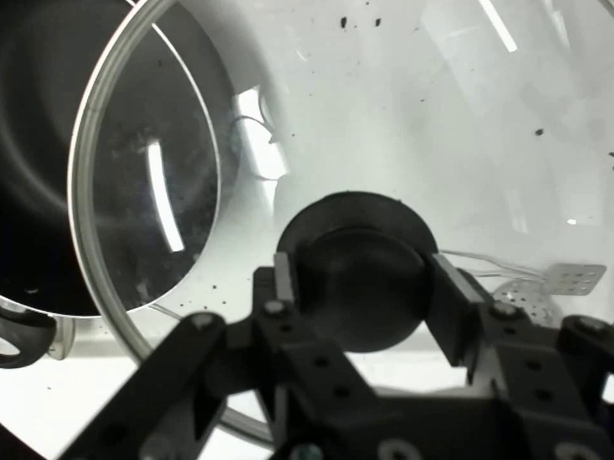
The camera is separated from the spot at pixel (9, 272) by 13.8 inches.
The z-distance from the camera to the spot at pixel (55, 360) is 19.2 inches.
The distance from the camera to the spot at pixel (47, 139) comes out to 15.4 inches.
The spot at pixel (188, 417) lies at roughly 3.7 inches from the camera.
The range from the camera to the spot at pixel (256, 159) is 14.9 inches.
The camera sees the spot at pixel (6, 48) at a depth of 14.0 inches.
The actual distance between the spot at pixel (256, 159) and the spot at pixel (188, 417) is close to 11.9 inches.
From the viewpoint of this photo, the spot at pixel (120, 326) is 8.8 inches away.
